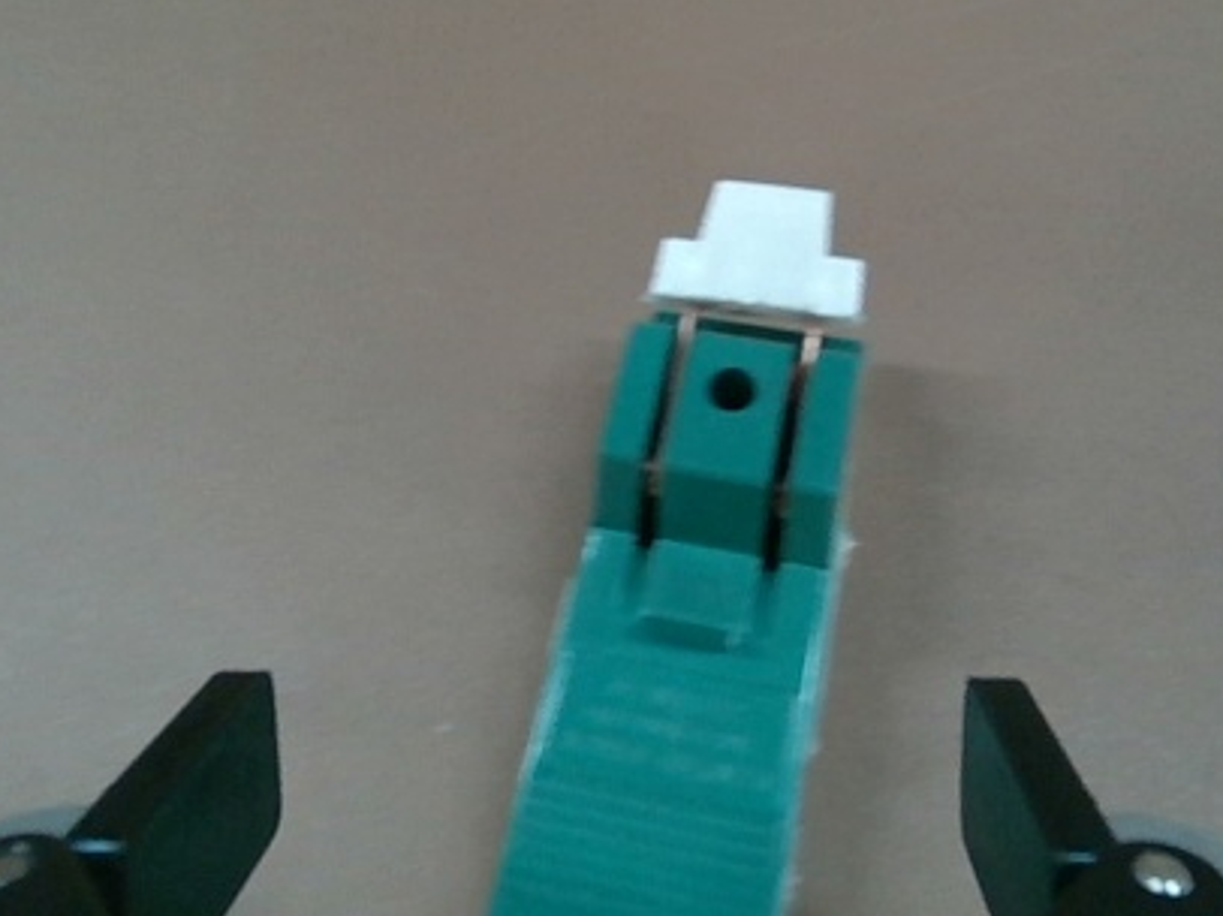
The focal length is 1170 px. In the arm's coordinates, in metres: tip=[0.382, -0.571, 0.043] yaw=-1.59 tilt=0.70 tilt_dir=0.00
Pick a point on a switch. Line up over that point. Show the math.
Switch: pixel (703, 742)
Where the gripper would land: (631, 777)
Gap right in the picture ≈ 0.012 m
Gap up in the picture ≈ 0.005 m
Picture right, in the arm's axes = (cos(yaw), sin(yaw)) = (cos(-1.59), sin(-1.59)) = (-0.019, -1.000)
Picture up, in the arm's axes = (-sin(yaw), cos(yaw)) = (1.000, -0.019)
Move = gap right × picture right + gap up × picture up = 0.012 × (-0.019, -1.000) + 0.005 × (1.000, -0.019) = (0.005, -0.012) m
New position = tip + move = (0.382, -0.571) + (0.005, -0.012) = (0.387, -0.583) m
Length of the move = √(0.005² + (-0.012)²) = 0.013 m
Lined up before the move (within 0.02 m)? 0.013 < 0.02, so yes
